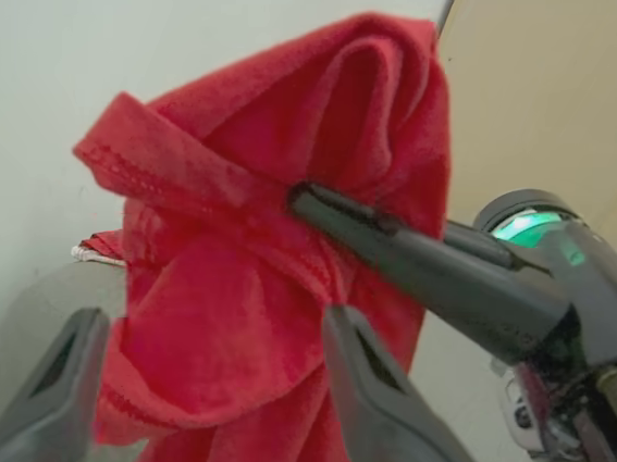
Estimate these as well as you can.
Q: Which of the hanging red garment at x=245, y=334 or the spot at x=456, y=384 is the shorter distance from the camera?
A: hanging red garment at x=245, y=334
Q: How much depth separates the spot at x=68, y=362 from the spot at x=535, y=335, in m? Just the number.
A: 0.079
Q: Is the spot at x=614, y=22 more than 2 meters from where the picture was taken? Reply YES or NO.
A: NO
